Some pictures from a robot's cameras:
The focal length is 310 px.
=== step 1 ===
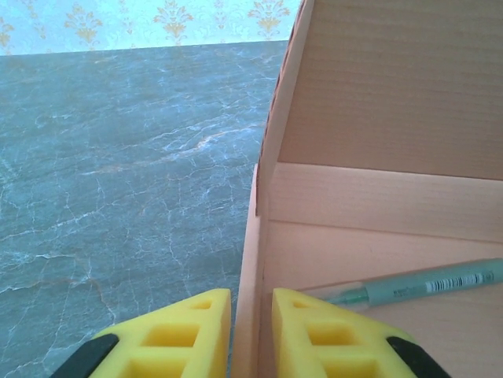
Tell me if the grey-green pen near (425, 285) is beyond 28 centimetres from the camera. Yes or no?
No.
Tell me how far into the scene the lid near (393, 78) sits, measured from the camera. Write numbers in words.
Eleven centimetres.
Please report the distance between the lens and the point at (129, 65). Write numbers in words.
Forty-three centimetres.
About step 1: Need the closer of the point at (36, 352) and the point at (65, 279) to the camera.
The point at (36, 352).
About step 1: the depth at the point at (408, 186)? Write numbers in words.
Fifteen centimetres.
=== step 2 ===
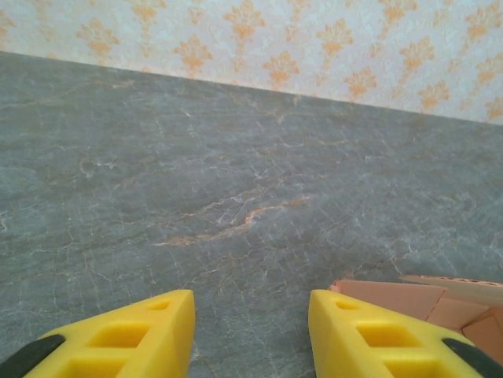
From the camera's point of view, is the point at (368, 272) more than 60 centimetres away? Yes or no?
No.
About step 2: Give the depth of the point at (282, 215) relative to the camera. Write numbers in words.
Thirty-four centimetres.
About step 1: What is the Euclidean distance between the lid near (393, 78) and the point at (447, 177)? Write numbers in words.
Seven centimetres.
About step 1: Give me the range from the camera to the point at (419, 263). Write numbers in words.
Sixteen centimetres.
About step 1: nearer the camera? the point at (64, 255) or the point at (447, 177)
The point at (447, 177).
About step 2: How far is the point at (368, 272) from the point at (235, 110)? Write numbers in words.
Twenty-nine centimetres.
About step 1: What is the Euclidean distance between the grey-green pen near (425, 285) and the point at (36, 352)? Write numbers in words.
Eighteen centimetres.
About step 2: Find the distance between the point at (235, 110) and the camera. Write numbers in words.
Forty-six centimetres.
